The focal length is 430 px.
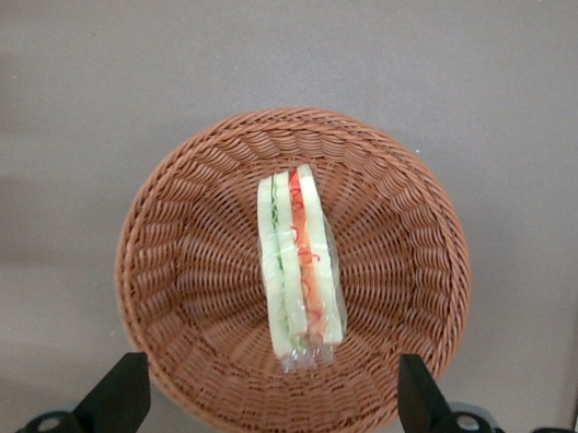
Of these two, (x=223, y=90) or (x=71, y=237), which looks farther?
(x=71, y=237)

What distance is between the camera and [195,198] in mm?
382

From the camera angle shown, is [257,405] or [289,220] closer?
[289,220]

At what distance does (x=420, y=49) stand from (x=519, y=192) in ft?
0.511

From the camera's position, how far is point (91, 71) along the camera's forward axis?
1.264ft

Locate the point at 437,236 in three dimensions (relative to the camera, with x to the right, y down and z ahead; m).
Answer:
(0.120, 0.016, 0.338)

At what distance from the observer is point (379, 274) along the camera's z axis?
379 mm

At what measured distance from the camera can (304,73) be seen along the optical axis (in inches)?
14.66

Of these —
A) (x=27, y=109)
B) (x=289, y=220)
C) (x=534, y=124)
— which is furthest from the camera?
(x=27, y=109)

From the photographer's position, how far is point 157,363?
0.369 metres

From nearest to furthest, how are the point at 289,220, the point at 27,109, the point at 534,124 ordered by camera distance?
the point at 289,220, the point at 534,124, the point at 27,109

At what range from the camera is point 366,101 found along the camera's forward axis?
0.372 meters

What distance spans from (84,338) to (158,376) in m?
0.109

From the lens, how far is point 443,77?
0.364 m

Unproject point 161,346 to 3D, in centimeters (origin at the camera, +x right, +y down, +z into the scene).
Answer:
(-11.2, 11.5, 37.8)

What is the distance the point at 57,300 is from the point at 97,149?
15.5cm

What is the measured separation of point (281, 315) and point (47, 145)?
27.8 cm

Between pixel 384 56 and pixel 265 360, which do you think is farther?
pixel 265 360

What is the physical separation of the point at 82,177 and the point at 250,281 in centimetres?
18.3

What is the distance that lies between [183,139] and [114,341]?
0.697ft

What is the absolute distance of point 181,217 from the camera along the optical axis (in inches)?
15.04

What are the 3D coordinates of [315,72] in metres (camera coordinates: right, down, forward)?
(0.024, -0.126, 0.372)

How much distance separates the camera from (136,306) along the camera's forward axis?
365 millimetres
